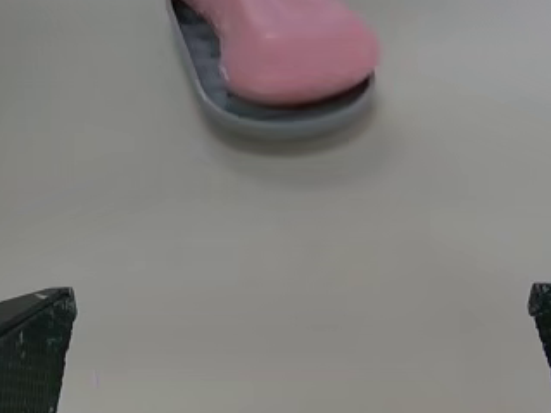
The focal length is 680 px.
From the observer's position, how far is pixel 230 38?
206 millimetres

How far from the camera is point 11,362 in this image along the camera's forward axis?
0.074 metres

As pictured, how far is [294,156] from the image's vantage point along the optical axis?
20.1cm

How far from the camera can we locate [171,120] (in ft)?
0.701

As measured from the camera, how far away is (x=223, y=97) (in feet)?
0.684

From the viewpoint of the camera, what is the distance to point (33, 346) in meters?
0.083

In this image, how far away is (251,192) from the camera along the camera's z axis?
19.0 centimetres

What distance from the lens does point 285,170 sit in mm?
197

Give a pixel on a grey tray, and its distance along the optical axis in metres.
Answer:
(280, 121), 0.201 metres
